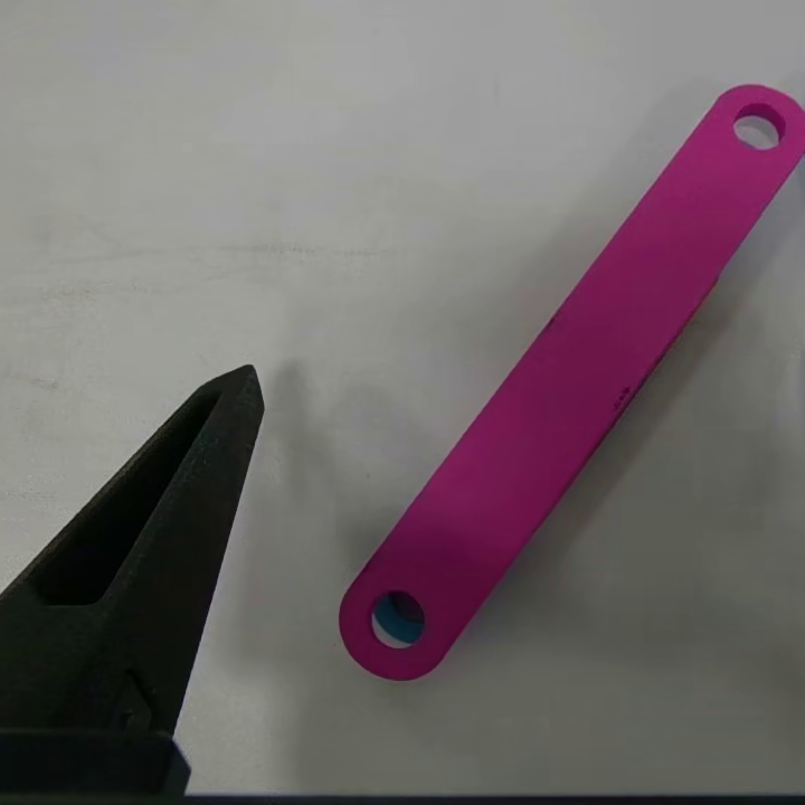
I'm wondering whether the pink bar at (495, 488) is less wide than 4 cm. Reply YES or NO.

YES

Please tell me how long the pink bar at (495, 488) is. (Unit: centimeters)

13.0 cm

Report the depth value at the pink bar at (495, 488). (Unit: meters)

0.123 m

